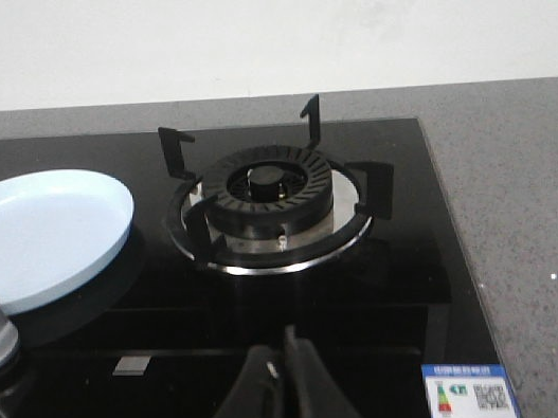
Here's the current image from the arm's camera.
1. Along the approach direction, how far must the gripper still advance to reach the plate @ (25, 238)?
31.4 cm
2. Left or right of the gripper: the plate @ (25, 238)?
Left
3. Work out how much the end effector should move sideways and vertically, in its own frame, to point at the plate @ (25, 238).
Left 21.2 cm / down 8.1 cm
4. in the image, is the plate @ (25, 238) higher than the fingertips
Yes
